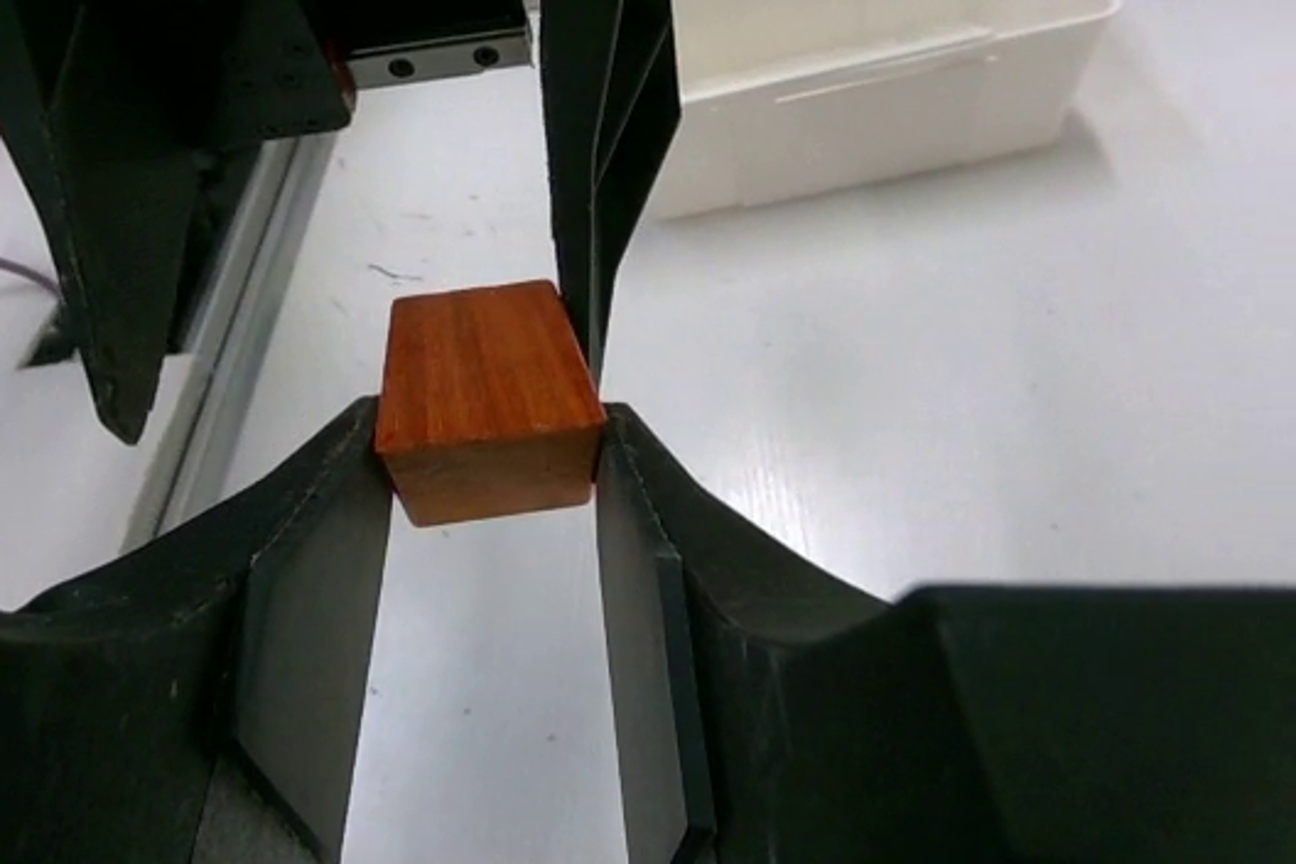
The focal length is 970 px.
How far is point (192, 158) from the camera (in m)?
0.23
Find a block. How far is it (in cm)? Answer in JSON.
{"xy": [492, 416], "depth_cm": 13.5}
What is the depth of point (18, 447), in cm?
56.8
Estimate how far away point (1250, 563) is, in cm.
38.5
